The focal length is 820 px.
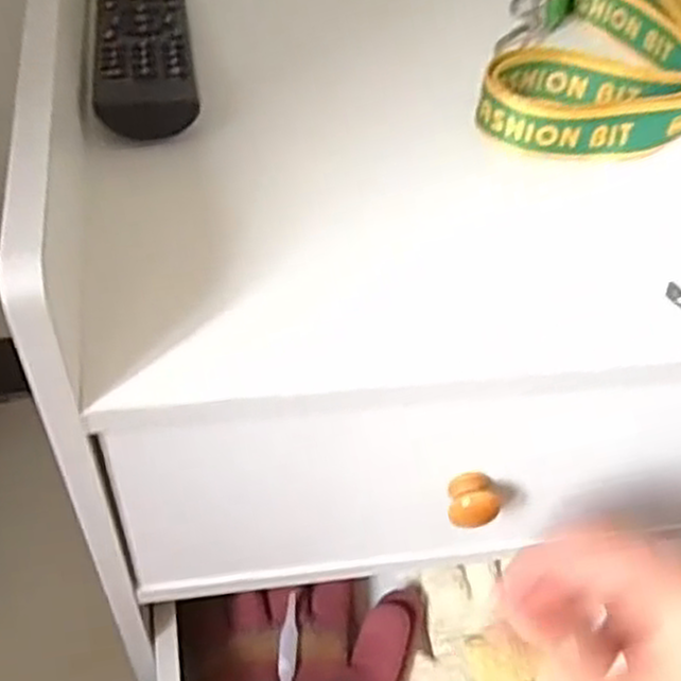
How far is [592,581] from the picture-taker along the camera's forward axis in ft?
0.952

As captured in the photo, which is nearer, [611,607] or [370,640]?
[611,607]

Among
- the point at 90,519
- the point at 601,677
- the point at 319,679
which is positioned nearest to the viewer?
the point at 601,677

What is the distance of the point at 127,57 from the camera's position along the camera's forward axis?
37.5 centimetres

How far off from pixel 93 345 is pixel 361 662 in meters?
0.264

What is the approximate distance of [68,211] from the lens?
1.092ft

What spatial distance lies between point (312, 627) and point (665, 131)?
322 mm

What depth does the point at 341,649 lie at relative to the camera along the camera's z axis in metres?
0.464

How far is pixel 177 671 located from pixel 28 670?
1.347 feet

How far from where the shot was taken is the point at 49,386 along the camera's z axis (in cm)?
25.7

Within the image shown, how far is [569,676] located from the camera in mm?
298

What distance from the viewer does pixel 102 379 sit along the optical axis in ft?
0.943

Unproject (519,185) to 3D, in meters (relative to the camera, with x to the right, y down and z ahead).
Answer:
(0.086, -0.074, 0.405)

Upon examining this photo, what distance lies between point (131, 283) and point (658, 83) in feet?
0.848

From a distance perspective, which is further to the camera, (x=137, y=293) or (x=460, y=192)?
(x=460, y=192)

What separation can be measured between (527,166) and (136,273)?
19.9 centimetres

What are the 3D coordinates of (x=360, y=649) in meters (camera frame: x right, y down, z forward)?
(0.011, 0.180, 0.460)

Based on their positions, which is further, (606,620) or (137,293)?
(137,293)

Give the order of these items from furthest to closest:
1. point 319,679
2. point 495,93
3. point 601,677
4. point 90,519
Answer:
point 319,679
point 495,93
point 90,519
point 601,677

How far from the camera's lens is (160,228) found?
13.93 inches

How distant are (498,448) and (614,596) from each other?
10.0 cm

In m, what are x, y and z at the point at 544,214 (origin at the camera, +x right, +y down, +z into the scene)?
(0.094, -0.057, 0.389)

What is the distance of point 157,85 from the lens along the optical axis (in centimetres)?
36.1
